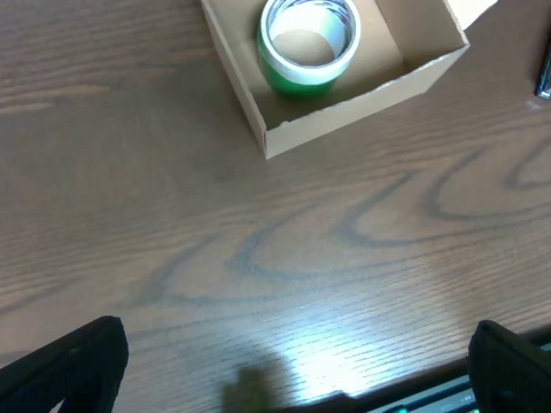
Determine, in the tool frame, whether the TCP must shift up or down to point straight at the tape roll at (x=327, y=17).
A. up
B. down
A. up

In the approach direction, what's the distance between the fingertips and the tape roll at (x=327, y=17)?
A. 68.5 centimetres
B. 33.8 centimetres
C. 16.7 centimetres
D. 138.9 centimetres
B. 33.8 centimetres

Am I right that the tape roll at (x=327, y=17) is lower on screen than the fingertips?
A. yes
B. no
B. no

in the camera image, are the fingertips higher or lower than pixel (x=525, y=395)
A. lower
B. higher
B. higher

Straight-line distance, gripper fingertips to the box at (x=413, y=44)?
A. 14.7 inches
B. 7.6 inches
A. 14.7 inches

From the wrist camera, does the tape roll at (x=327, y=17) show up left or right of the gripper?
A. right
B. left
A. right

